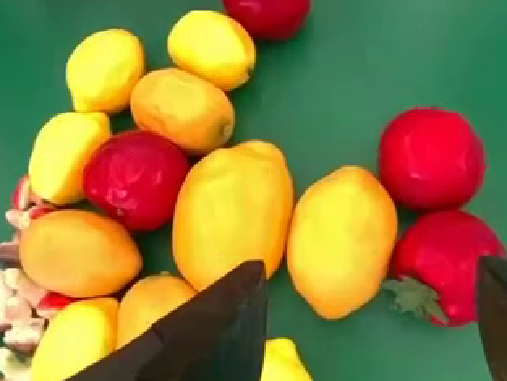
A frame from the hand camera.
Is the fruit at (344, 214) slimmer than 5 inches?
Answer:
yes
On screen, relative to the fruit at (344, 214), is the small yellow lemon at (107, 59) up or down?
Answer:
up
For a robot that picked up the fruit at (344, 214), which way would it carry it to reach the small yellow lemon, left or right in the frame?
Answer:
left
